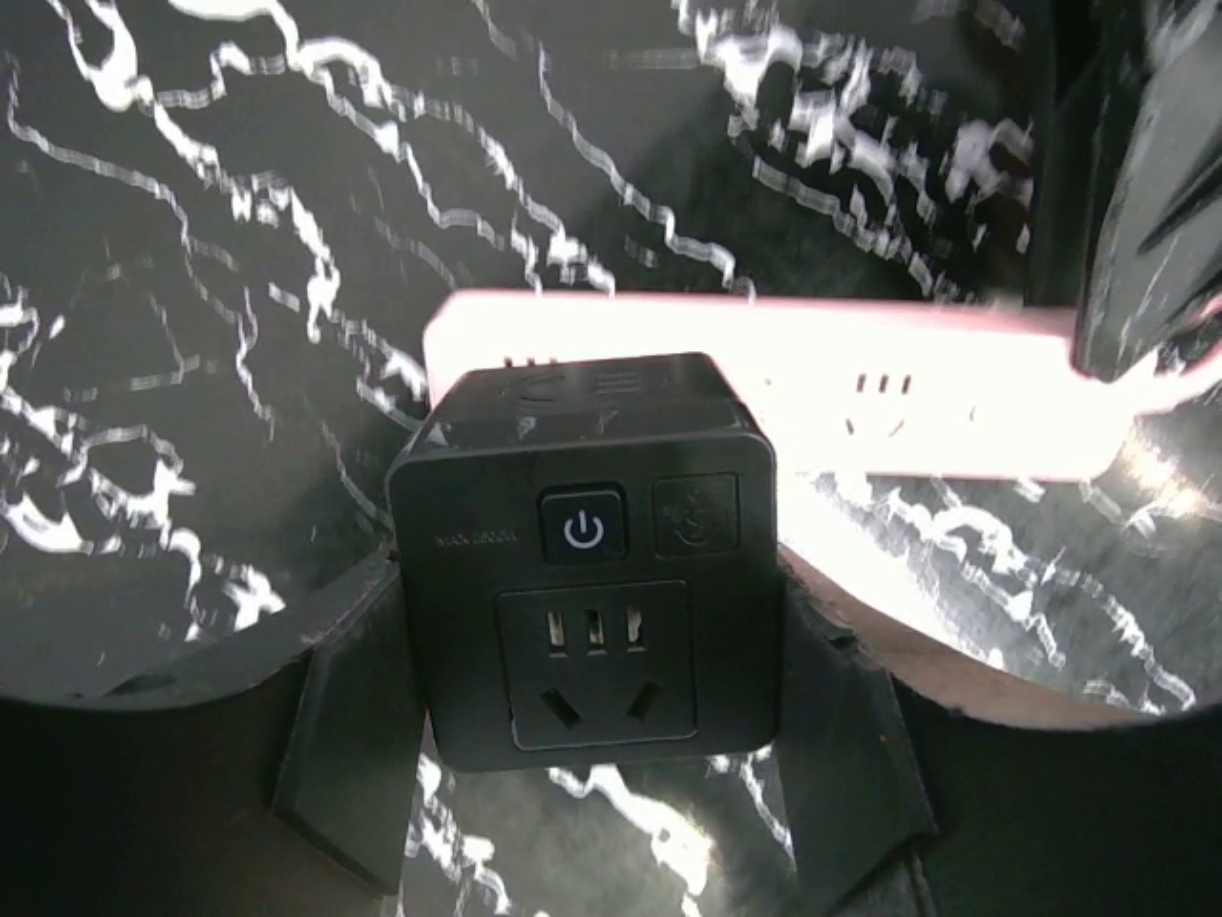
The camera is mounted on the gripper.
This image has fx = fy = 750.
Q: narrower than 4 inches, the black cube-shaped plug adapter?
1. Yes
2. No
A: 1
Q: Seen from the camera, which is farther off, the pale pink power strip or the black cube-shaped plug adapter?
1. the pale pink power strip
2. the black cube-shaped plug adapter
A: 1
